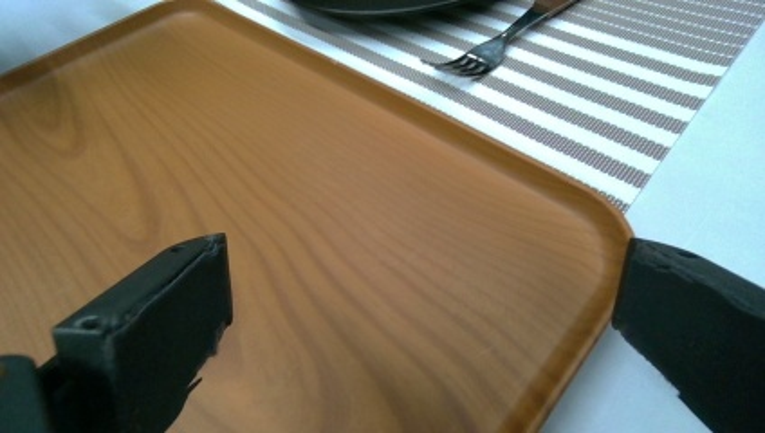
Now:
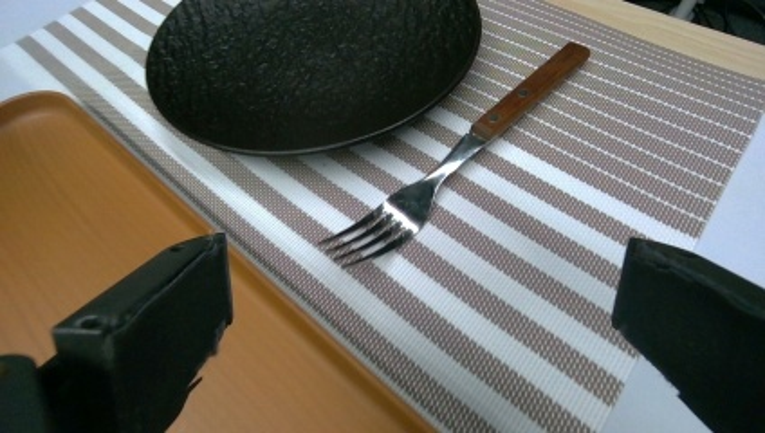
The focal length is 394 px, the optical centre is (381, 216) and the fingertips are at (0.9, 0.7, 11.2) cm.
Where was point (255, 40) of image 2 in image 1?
out of view
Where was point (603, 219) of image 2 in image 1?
[646, 60]
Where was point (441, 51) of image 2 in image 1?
out of view
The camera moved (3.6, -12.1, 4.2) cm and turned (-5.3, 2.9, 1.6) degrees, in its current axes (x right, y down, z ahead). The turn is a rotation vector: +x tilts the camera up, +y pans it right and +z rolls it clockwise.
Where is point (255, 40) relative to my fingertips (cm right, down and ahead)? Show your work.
Match in image 1: out of view, so can't triangulate
Depth by eye: about 26.6 cm
Right of the camera: about -8.6 cm
Down from the camera: about -12.0 cm
From the fingertips = (right, down, depth) - fingertips = (-8.6, -12.0, 26.6) - (0.9, 0.7, 11.2) = (-9.5, -12.7, 15.4) cm
Between the fingers? no
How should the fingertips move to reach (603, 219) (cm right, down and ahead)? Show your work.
Match in image 1: (646, 60)
Lens distortion: small
Corrected for the turn = (646, 60) rotated by (5.3, -2.9, -1.6) degrees = (623, 15)
Disparity in y = 15 - 219 = -204 px
Pixels from centre = 15 - 216 = -201 px
Depth = (focal length * move down - pixels from centre * move ahead) / disparity = (394 * (-12.1) - (-201) * 4.2) / (-204) = (-4767.4 - (-844.2)) / (-204) = -3923.2 / (-204) = 19.2 cm
Right of the camera = (x - centre x) * depth / focal length = (603 - 381) * 19.2 / 394 = 10.8 cm
Down from the camera = (y - centre y) * depth / focal length = (219 - 216) * 19.2 / 394 = 0.1 cm
From the fingertips = (right, down, depth) - fingertips = (10.8, 0.1, 19.2) - (0.9, 0.7, 11.2) = (9.9, -0.6, 8.0) cm
Between the fingers? no
